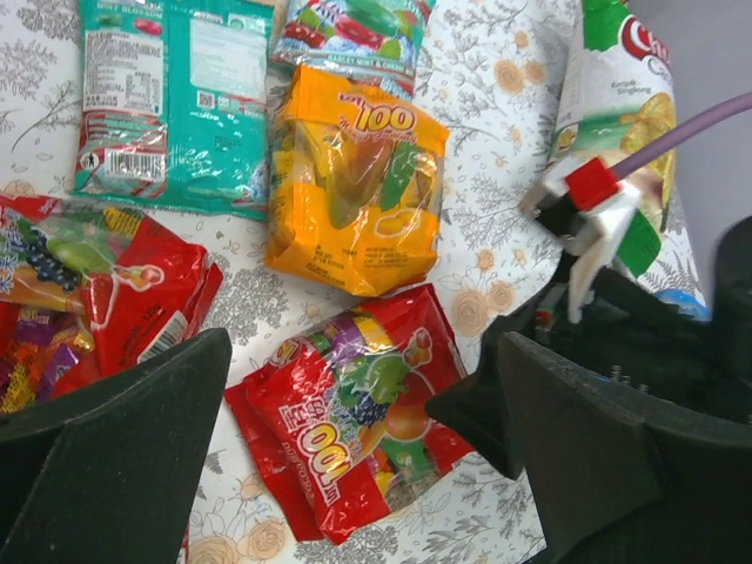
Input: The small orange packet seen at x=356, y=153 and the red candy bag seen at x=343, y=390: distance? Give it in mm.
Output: ~172 mm
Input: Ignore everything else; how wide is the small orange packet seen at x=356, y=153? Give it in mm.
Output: ~127 mm
